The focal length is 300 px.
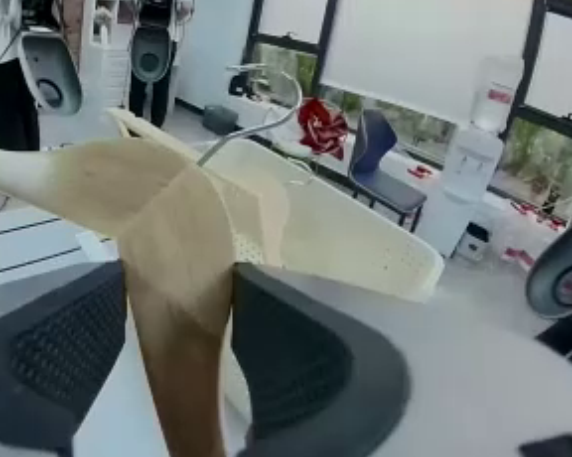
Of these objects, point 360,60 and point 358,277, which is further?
point 360,60

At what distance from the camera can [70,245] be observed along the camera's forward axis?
38.6 cm

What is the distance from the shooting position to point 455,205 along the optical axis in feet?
6.866

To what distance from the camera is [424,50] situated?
230.2 centimetres

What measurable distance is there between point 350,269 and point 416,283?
0.096 meters

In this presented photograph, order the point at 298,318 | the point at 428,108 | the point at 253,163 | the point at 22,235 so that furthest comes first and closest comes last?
the point at 428,108
the point at 253,163
the point at 22,235
the point at 298,318

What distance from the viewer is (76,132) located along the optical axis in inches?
87.23

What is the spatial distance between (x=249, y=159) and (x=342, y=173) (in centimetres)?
243.8

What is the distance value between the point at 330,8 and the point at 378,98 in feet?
3.143

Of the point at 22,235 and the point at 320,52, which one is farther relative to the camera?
the point at 320,52

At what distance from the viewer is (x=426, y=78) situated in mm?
2407

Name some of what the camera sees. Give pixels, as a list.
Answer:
- held hanger (143, 207)

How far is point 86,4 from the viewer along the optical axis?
2.006m

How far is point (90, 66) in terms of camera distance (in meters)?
2.287

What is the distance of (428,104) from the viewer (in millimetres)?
2501

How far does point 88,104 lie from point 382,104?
118.64 inches

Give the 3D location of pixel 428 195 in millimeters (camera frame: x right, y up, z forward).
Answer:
(979, 178, 2155)

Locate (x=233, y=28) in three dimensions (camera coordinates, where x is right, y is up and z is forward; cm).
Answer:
(-46.3, 212.7, 276.5)
